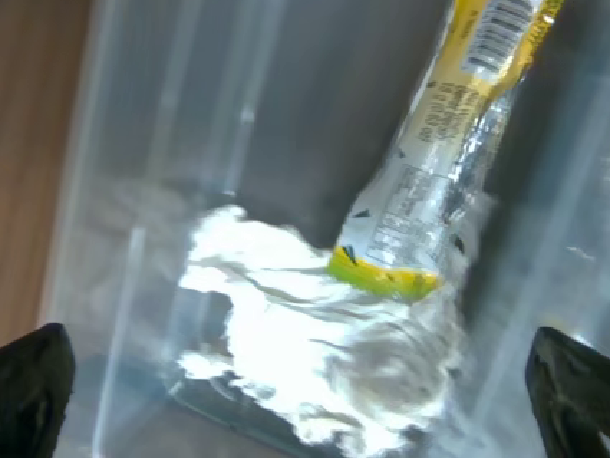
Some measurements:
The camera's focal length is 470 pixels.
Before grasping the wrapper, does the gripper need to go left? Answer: no
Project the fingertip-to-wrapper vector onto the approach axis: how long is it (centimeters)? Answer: Only counting the approach direction, the wrapper is forward of the fingertip plane by 8.8cm.
